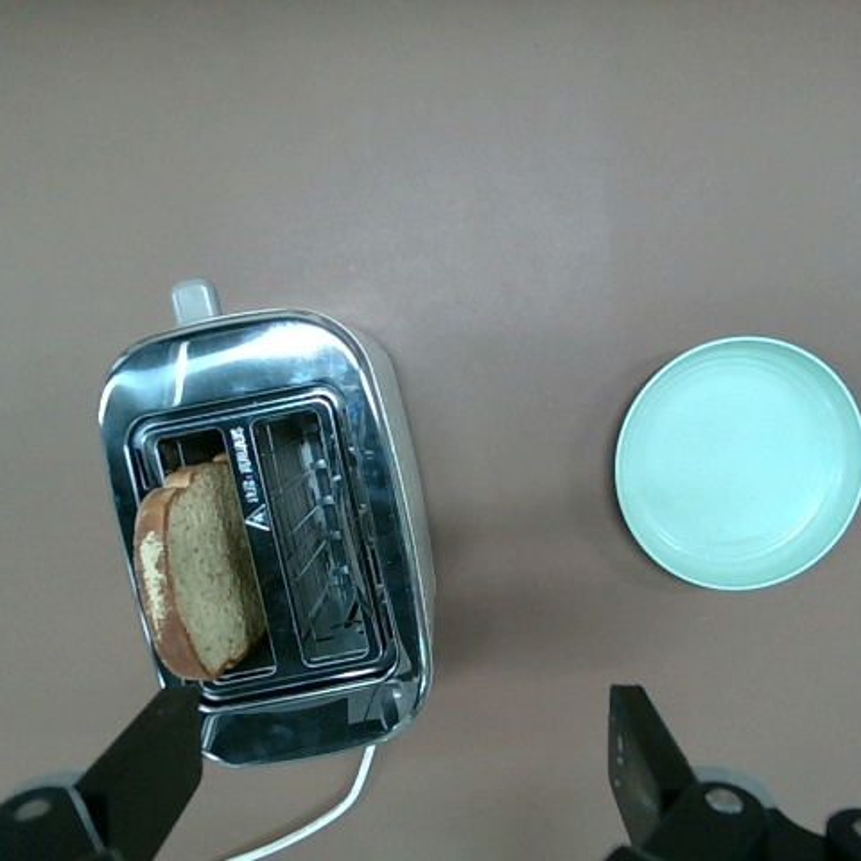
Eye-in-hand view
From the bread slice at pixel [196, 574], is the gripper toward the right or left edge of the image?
right
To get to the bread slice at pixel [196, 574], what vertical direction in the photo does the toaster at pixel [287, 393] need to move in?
down
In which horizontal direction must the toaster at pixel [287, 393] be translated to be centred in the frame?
right
